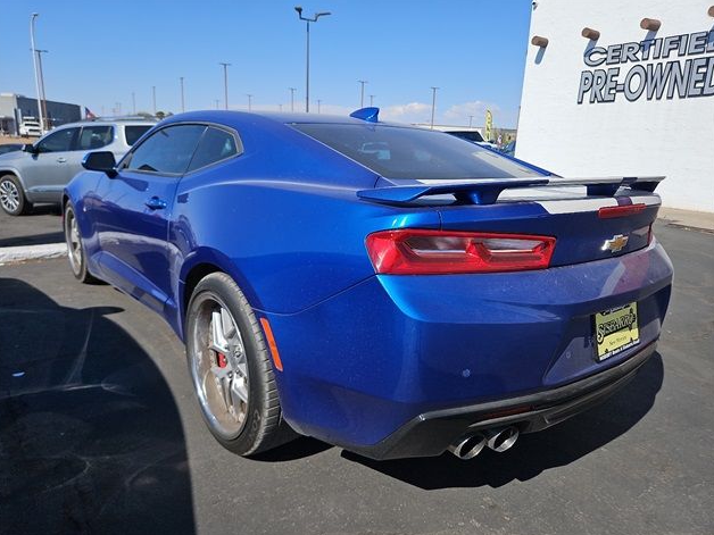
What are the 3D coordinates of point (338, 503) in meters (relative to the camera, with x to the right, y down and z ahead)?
(-0.08, 0.95, 2.19)

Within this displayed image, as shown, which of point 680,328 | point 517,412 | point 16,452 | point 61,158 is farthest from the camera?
point 61,158

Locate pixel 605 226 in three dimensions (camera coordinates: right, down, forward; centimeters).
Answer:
(97, -16, 212)

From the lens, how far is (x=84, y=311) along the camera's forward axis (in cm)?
431

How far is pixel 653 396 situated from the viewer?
3253 mm

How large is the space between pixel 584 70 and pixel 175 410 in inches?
631

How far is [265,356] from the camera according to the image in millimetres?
2157

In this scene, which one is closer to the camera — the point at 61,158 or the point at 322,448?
the point at 322,448

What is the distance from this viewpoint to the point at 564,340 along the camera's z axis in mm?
1891

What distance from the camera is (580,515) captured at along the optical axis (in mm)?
2171

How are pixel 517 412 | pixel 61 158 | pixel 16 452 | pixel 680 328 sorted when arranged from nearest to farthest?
pixel 517 412
pixel 16 452
pixel 680 328
pixel 61 158

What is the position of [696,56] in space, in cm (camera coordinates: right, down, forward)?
(798, -497, 1280)

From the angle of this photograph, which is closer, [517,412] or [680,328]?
[517,412]

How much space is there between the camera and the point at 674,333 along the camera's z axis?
441cm

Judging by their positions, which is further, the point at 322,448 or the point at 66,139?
the point at 66,139

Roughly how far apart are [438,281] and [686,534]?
4.77 feet

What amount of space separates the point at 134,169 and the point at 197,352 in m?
1.65

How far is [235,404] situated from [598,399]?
1597mm

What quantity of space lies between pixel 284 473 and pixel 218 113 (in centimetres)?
201

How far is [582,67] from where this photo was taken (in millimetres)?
15612

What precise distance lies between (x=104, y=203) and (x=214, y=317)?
6.32 ft

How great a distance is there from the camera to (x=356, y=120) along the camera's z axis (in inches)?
126

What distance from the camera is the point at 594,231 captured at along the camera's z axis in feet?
6.78
